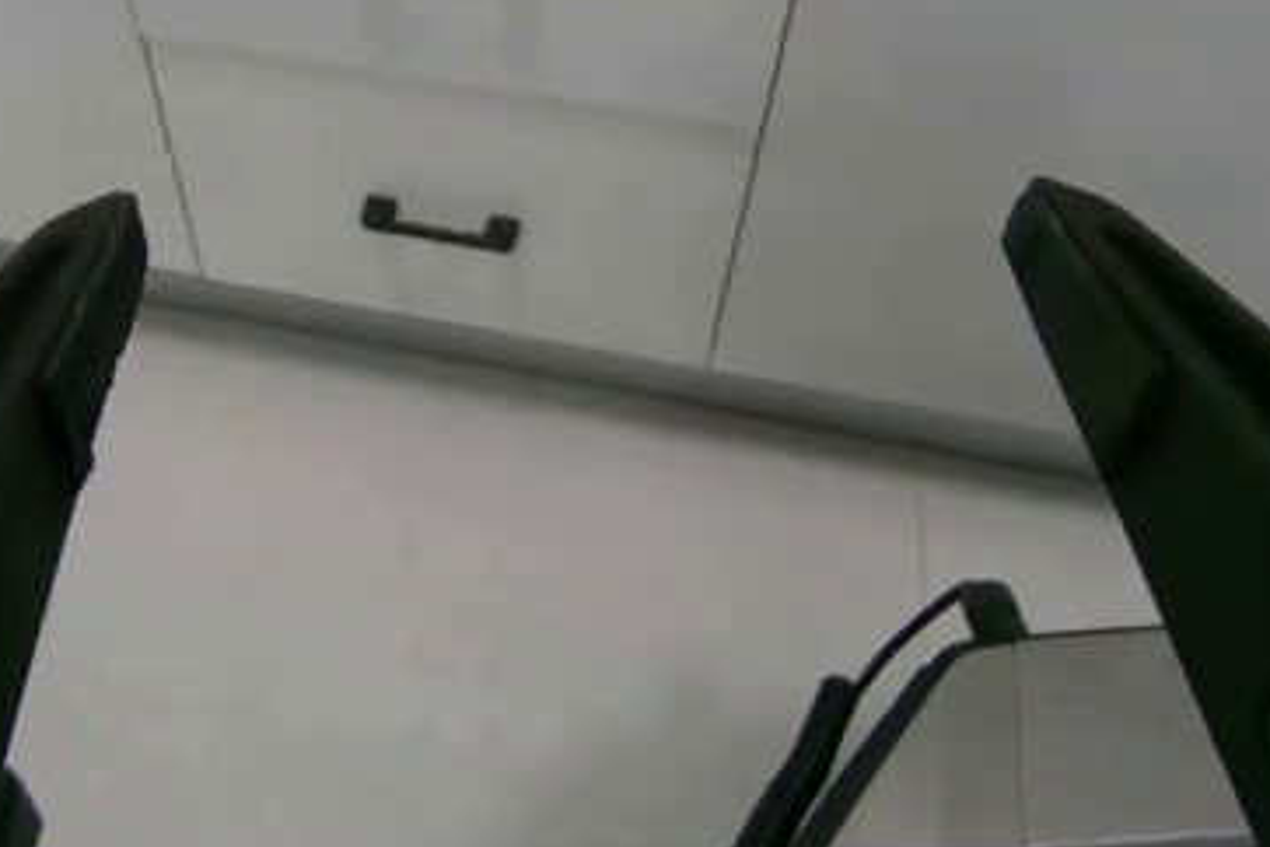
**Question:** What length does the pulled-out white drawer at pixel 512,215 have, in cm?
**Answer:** 35.6 cm.

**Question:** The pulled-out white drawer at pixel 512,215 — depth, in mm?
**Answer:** 703 mm.

